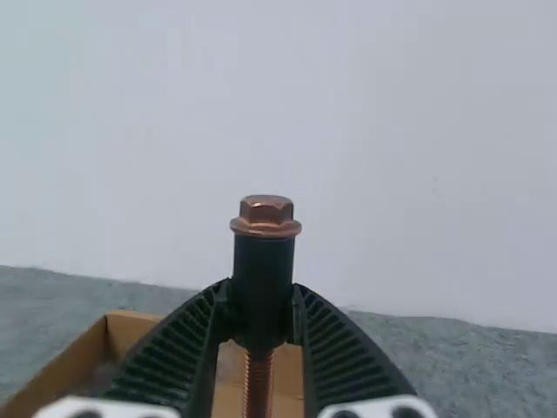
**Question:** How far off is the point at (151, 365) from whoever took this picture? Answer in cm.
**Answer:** 8.5 centimeters

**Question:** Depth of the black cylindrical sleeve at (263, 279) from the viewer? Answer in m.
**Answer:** 0.111 meters

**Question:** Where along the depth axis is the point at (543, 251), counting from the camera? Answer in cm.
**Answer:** 37.3 centimeters

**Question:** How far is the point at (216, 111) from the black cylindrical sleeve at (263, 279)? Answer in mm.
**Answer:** 287 millimeters

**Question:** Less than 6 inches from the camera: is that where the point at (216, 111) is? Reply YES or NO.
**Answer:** NO

